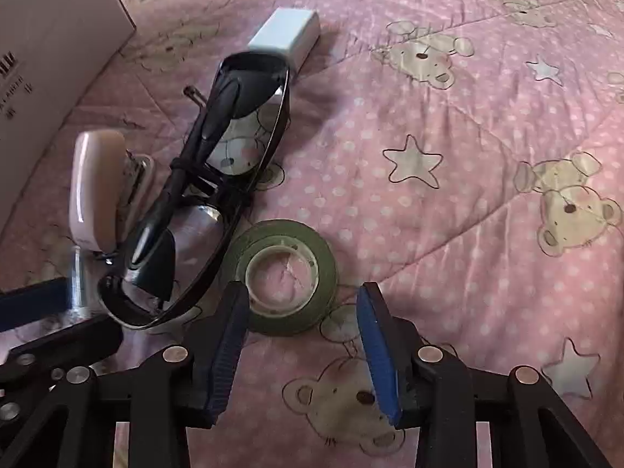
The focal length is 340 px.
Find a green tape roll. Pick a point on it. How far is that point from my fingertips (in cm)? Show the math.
Where the fingertips would meet: at (304, 296), depth ~ 12.9 cm
Green tape roll: at (267, 239), depth ~ 14.0 cm
Forward = object depth - fingertip depth = 14.0 - 12.9 = 1.1 cm
Right of the fingertips ~ -1.6 cm
Down from the fingertips ~ -2.2 cm
Straight-line distance = sqrt(forward**2 + right**2 + down**2) = sqrt(1.1**2 + (-1.6)**2 + (-2.2)**2) = 2.9 cm
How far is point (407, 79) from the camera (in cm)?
17.3
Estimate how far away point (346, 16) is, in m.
0.205
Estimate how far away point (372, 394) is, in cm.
11.2
